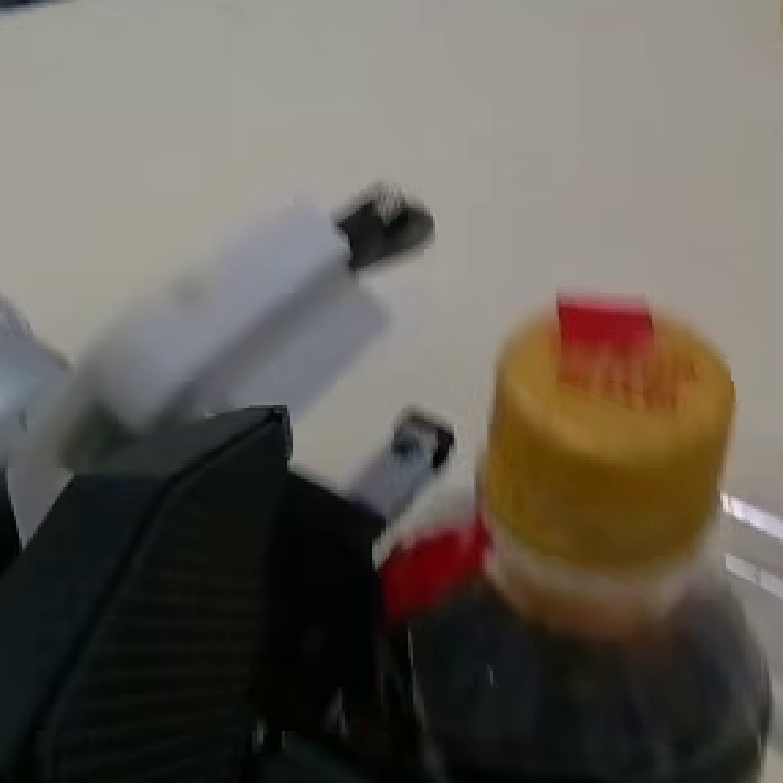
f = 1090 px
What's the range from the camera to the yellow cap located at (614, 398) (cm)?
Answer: Approximately 12.5 cm.
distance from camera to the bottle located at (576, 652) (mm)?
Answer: Approximately 144 mm.
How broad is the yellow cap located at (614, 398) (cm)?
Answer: Approximately 2.8 cm.
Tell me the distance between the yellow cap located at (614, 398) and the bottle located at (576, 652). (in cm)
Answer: Approximately 4.0 cm.
